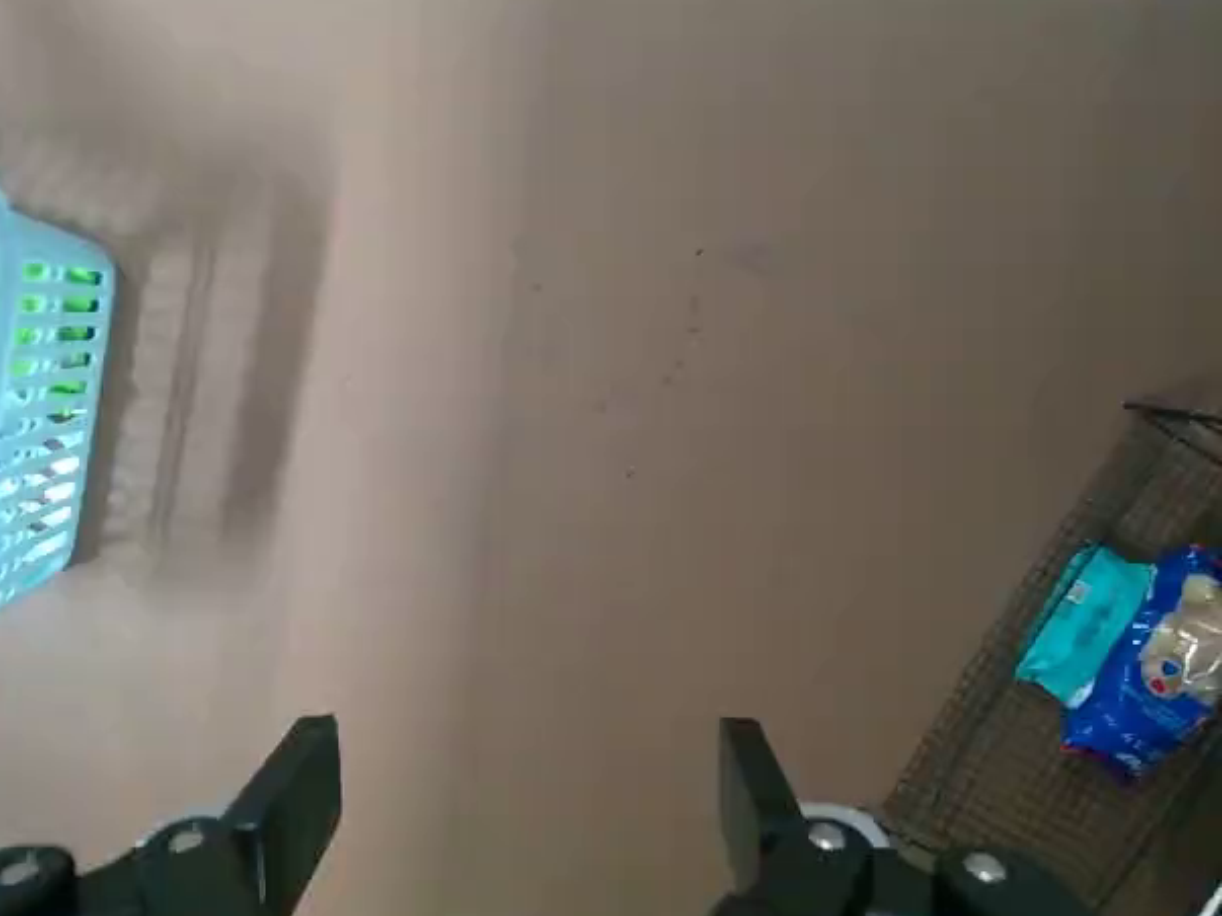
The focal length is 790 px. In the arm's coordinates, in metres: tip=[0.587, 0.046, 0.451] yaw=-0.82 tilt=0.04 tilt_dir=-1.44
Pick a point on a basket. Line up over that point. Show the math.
Basket: pixel (17, 274)
Going straight down, the gripper lands at: (546, 451)
Error right in the picture ≈ -0.272 m
Error up in the picture ≈ 0.117 m
Picture right, in the arm's axes = (cos(yaw), sin(yaw)) = (cos(-0.82), sin(-0.82)) = (0.682, -0.731)
Picture up, in the arm's axes = (-sin(yaw), cos(yaw)) = (0.731, 0.682)
Move = error right · picture right + error up · picture up = -0.272 · (0.682, -0.731) + 0.117 · (0.731, 0.682) = (-0.100, 0.279) m
Goal = tip + move = (0.587, 0.046) + (-0.100, 0.279) = (0.487, 0.325) m
Length of the move = √((-0.100)² + 0.279²) = 0.296 m
Lined up already (within 0.02 m)? 0.296 ≥ 0.02, so no
